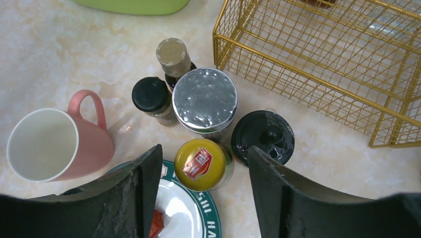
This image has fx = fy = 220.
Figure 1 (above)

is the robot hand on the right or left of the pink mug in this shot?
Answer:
right
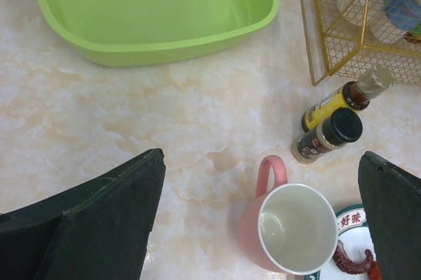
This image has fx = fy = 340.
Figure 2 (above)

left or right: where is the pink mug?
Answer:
right
